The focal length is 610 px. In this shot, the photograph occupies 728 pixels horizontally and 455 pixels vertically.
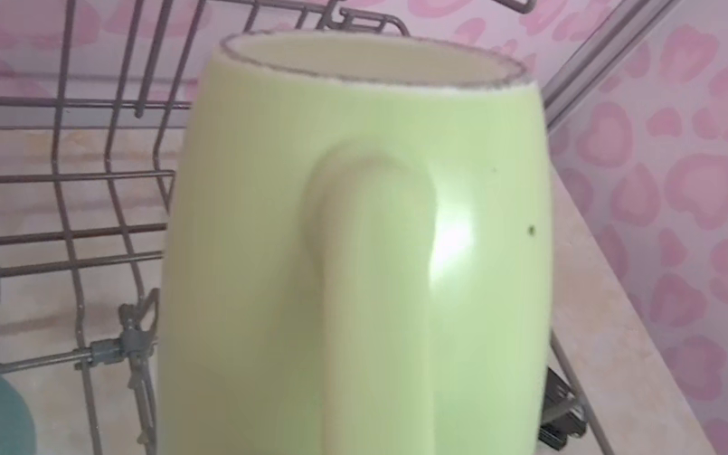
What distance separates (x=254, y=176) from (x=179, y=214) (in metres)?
0.019

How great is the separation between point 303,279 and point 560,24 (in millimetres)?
603

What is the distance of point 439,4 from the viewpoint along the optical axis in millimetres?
522

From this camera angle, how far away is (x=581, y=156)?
2.366 ft

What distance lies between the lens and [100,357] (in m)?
0.325

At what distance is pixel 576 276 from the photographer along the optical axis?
1.961 ft

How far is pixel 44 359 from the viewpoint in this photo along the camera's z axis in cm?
30.7

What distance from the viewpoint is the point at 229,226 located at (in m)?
0.091

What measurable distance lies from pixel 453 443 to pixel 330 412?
3.1 centimetres

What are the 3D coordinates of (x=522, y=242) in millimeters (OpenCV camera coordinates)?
(25, 2, 96)

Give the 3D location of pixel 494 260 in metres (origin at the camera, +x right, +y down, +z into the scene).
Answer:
(0.020, 0.005, 0.092)

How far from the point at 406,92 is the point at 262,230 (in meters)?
0.028

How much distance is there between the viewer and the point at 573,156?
0.729 m

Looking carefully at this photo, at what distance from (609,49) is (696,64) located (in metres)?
0.089

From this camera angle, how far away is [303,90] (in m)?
0.086

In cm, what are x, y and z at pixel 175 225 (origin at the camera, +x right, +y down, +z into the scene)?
(-3.1, 0.0, 10.2)

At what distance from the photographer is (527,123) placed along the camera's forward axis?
9.6cm

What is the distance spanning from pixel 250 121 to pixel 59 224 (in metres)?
0.334
